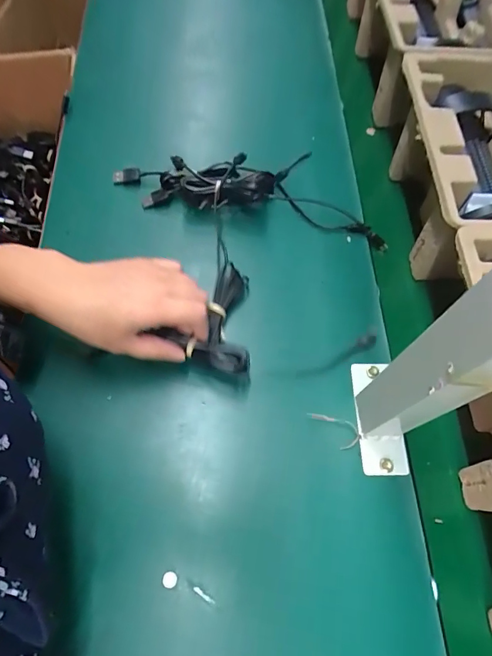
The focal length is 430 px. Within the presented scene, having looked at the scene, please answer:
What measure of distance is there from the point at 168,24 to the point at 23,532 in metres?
0.89

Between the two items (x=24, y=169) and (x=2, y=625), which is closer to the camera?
(x=2, y=625)

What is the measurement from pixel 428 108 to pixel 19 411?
0.45 meters

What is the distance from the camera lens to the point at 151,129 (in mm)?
1140

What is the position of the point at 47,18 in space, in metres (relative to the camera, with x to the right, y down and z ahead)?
(-0.434, -0.678, 0.934)

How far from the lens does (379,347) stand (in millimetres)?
399

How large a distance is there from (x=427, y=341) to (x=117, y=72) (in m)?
1.19

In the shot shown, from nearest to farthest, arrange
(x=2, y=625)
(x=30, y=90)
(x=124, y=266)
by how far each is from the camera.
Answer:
(x=2, y=625) → (x=124, y=266) → (x=30, y=90)

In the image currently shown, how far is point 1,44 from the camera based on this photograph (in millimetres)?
1049

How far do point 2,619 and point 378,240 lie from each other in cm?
45.3

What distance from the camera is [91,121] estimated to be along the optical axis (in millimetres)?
1211

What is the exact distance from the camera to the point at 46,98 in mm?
658

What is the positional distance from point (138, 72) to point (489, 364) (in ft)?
3.58

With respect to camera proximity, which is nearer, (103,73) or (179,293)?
(179,293)

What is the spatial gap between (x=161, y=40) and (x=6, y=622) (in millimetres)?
970

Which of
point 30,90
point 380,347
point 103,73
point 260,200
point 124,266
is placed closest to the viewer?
point 124,266

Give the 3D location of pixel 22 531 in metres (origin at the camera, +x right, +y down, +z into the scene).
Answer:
(-0.125, 0.114, 0.238)

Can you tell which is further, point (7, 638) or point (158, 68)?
point (158, 68)

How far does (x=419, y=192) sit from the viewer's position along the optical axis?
0.49 metres

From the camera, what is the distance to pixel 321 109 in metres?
0.72

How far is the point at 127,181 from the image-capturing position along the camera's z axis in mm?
499

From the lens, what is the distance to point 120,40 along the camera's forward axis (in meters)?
1.03

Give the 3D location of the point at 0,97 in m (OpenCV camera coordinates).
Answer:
(-0.396, -0.374, 0.690)
